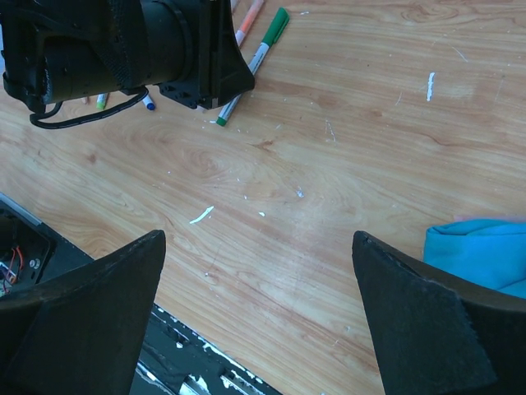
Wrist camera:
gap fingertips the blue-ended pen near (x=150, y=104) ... 31.6 centimetres
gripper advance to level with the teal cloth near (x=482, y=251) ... 2.4 centimetres
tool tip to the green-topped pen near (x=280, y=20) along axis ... 28.0 centimetres
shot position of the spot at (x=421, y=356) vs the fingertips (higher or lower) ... lower
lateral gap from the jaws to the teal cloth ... 15.0 centimetres right
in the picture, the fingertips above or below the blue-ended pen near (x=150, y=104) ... below
